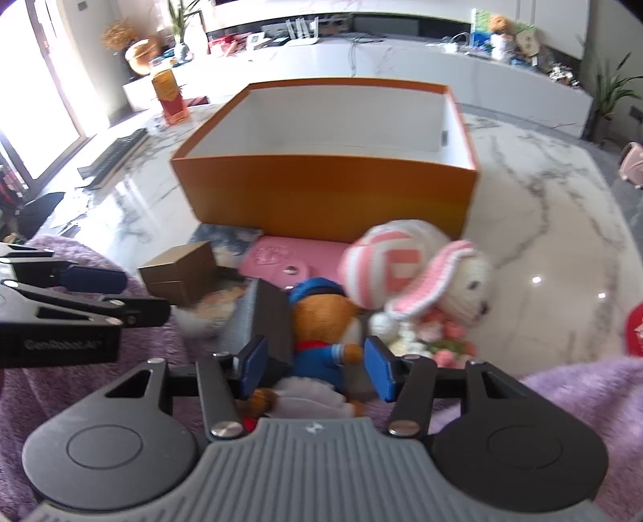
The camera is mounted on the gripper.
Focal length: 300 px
distance from camera to the spot at pixel [281, 251], in millimetres? Roughly is fine.
301 millimetres

What is the depth value of the spot at pixel [445, 476], in millimetres? Roughly is fine.
42 millimetres

The spot at pixel [281, 251] to the spot at pixel [161, 317], how far, in millimetres? Roughly is fine.
153 millimetres

Quick one: depth of the spot at pixel [529, 392], in millimetres? Roughly is fine.
62 millimetres

What's the depth of the spot at pixel [451, 27] in this frame, in millimetres? Roughly is fine.
1238 millimetres

